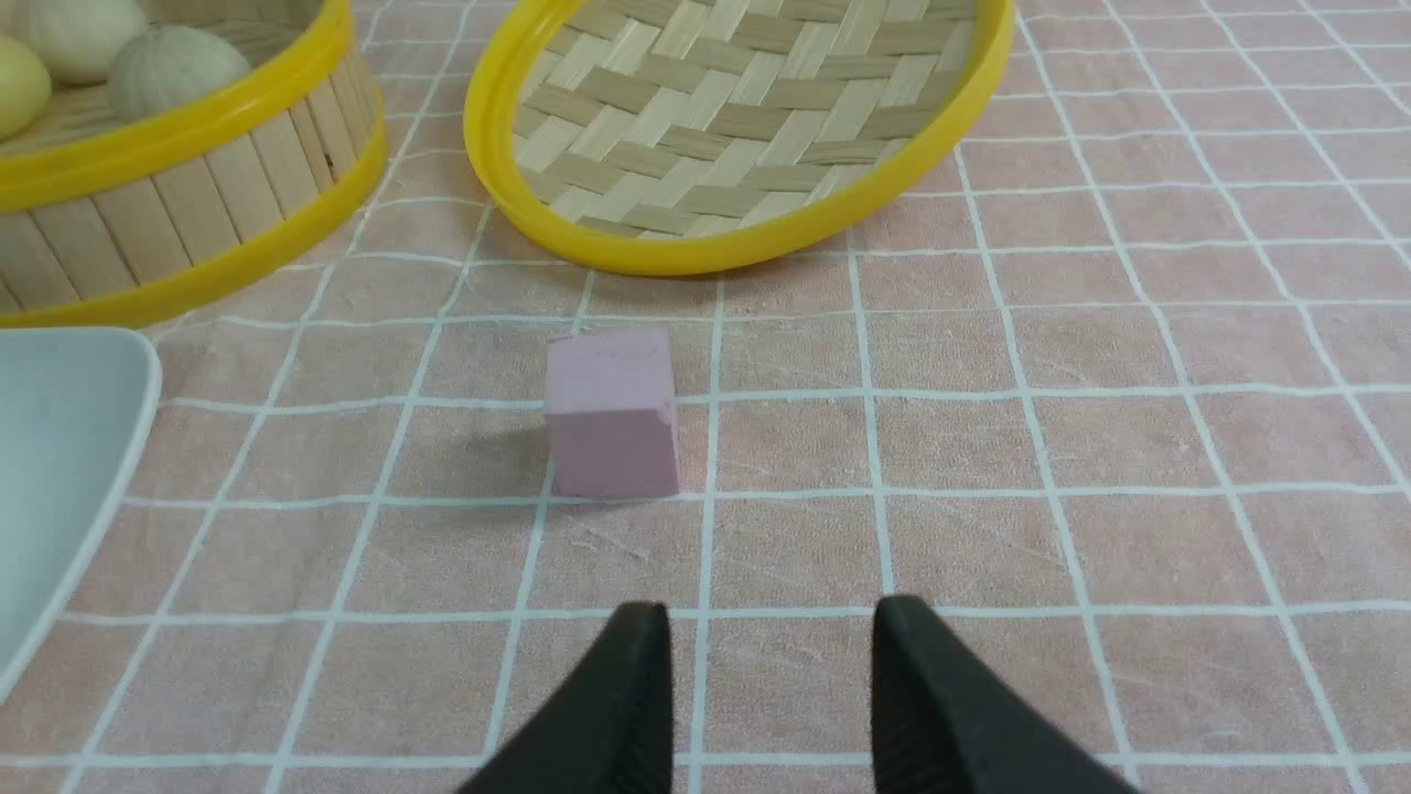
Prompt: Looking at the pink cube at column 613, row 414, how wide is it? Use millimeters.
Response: The pink cube at column 613, row 414: about 34 mm.

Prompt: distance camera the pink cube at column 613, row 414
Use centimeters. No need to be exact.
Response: 26 cm.

